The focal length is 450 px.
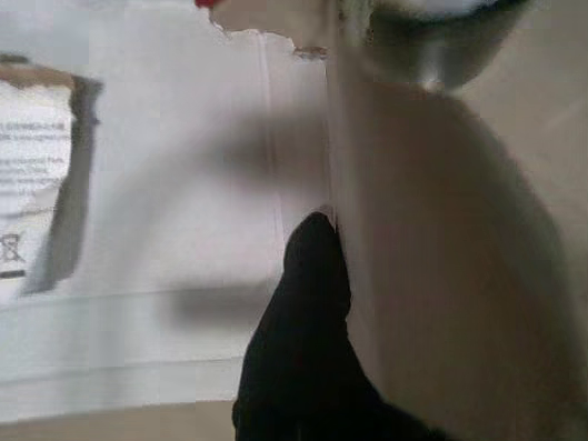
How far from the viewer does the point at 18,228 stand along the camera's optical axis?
132 millimetres

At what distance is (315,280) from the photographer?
0.246 feet

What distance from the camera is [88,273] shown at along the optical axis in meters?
0.134

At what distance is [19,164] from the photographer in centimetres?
13.3

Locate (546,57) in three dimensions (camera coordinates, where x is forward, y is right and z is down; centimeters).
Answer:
(52.8, 30.8, -19.9)

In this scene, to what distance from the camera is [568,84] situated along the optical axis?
0.526 m

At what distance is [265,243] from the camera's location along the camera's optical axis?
132mm

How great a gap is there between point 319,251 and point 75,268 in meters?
0.087

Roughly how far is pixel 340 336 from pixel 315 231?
27 mm

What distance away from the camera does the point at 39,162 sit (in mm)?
133

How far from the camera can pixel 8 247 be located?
0.430 feet

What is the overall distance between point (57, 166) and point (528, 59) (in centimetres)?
56.5

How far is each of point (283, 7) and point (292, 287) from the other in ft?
1.788

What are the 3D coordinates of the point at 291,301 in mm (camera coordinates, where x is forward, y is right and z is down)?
(71, 0, 13)

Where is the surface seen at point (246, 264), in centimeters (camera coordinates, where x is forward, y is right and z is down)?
(13.1, -1.4, 1.3)

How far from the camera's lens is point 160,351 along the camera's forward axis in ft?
0.425

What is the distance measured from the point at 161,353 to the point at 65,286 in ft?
0.116
